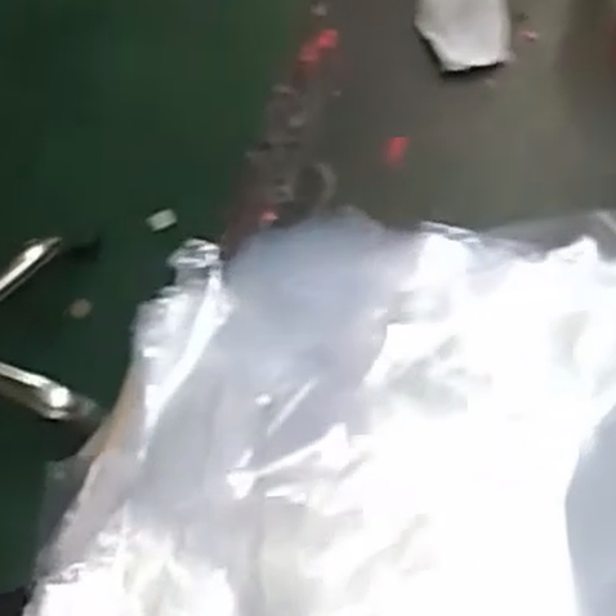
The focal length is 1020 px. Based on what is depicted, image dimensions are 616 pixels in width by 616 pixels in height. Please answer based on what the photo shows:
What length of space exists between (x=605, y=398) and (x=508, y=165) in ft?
0.61

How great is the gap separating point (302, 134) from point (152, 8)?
1.40 meters

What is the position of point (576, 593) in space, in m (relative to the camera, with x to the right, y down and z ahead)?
(0.145, 0.153, 0.546)

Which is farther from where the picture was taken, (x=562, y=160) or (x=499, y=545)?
(x=562, y=160)

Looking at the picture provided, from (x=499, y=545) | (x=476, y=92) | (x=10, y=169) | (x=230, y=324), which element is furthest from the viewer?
(x=10, y=169)

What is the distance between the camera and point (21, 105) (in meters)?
2.00

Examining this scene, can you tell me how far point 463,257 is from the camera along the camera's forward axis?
0.59 metres

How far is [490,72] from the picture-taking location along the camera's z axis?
69.7cm

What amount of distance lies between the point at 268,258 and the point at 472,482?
18.3 centimetres

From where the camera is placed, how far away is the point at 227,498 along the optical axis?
58.5 cm

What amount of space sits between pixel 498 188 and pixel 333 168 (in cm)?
11.2

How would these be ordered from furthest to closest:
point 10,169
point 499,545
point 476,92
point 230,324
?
point 10,169
point 476,92
point 230,324
point 499,545

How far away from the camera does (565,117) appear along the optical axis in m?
0.68

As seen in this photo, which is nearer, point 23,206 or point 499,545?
point 499,545

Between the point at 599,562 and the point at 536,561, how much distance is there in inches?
1.33

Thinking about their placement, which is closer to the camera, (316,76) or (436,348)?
(436,348)

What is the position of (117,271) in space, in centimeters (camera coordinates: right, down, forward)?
(-26.8, -5.4, 149.2)

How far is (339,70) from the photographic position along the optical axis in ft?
2.35

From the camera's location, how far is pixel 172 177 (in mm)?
2077

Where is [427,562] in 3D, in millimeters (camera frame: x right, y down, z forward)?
(66, 139, 563)

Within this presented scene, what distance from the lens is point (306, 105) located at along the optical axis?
0.70m

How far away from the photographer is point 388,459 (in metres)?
0.58

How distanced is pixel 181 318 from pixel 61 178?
1493mm
